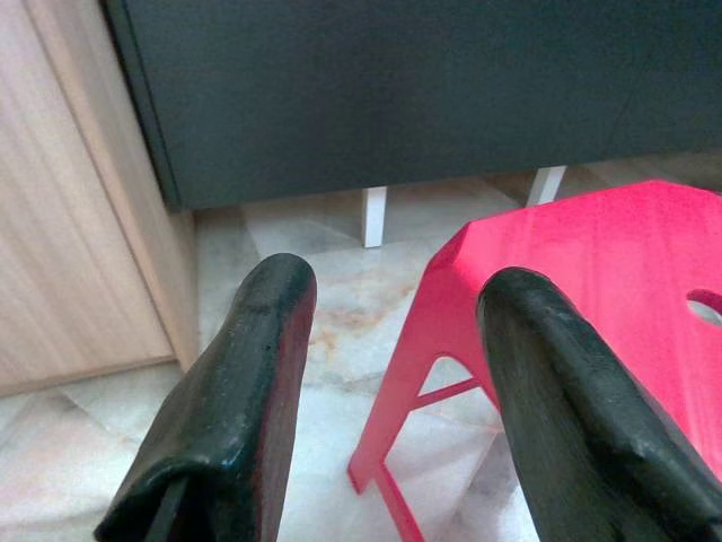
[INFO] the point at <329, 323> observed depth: 80.8 cm.
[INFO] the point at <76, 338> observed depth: 56.6 cm.
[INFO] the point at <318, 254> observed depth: 93.2 cm.
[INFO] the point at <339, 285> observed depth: 87.5 cm.
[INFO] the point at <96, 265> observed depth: 50.0 cm.
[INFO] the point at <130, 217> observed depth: 47.4 cm.
